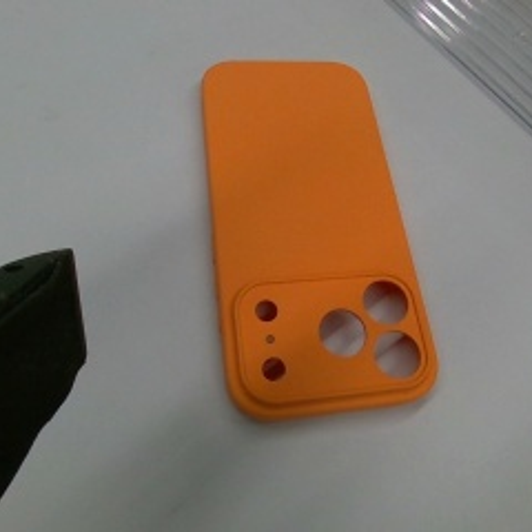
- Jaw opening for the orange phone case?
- 0.074 metres.
